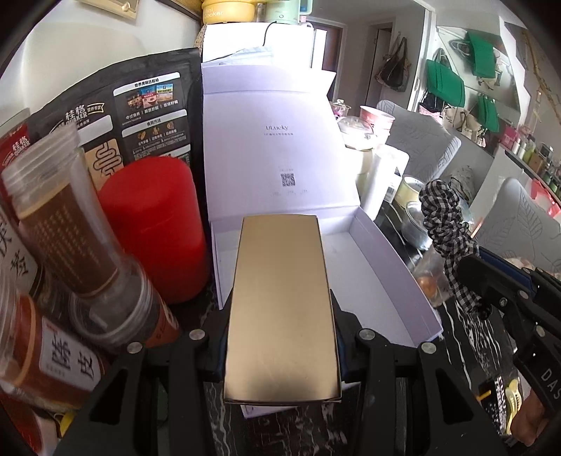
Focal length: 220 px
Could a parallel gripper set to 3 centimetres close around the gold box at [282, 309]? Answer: no
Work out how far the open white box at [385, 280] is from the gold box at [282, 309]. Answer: 23.8 centimetres
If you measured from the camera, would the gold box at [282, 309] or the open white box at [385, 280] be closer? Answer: the gold box
